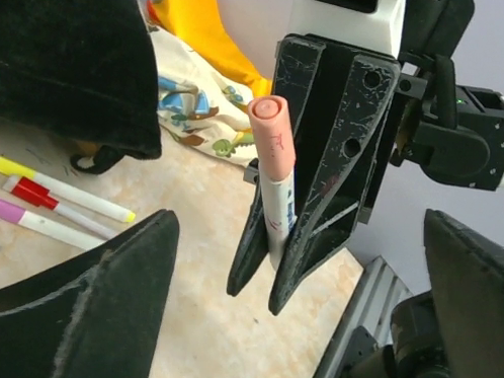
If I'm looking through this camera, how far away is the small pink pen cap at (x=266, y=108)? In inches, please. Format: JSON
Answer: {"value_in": 5.2}
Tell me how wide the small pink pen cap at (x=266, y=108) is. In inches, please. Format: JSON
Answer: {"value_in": 0.4}
